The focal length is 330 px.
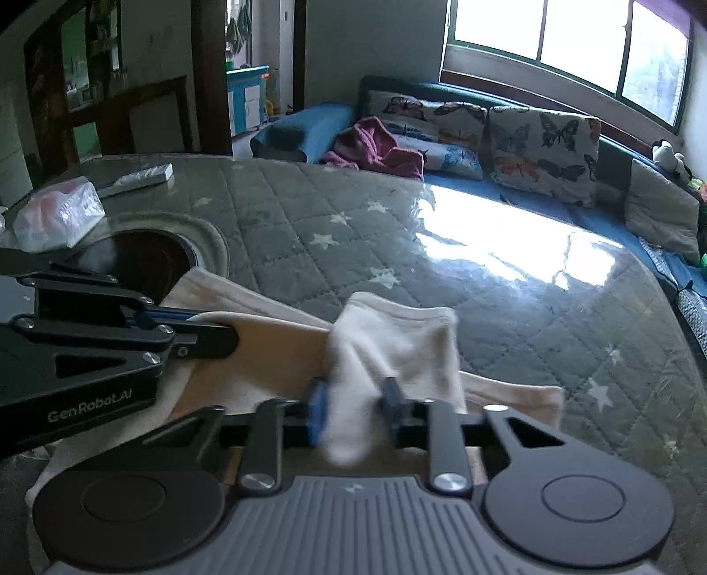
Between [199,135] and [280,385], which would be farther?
[199,135]

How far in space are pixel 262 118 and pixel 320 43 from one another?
1953 mm

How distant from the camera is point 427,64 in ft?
4.578

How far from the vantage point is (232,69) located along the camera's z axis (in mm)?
2440

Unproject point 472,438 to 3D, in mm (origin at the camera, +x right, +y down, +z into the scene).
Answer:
(33, 37, 84)

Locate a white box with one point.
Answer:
(140,177)

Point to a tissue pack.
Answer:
(58, 217)

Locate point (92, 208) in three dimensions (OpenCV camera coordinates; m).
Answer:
(-0.334, -0.123, 0.307)

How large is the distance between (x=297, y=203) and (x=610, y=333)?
349mm

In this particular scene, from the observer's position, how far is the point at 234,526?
44 millimetres

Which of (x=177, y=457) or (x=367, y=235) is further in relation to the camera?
(x=367, y=235)

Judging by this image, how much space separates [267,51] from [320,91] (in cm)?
250.7

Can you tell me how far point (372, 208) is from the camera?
350 millimetres

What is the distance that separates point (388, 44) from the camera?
1359mm

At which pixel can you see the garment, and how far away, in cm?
(397, 336), 17.8 cm

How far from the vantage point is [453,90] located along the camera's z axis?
1.368 m

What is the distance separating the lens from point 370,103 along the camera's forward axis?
143.9 centimetres

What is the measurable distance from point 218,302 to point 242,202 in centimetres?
17.7

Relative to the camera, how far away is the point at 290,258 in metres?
0.277

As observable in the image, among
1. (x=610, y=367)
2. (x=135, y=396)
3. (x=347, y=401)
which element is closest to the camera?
(x=135, y=396)
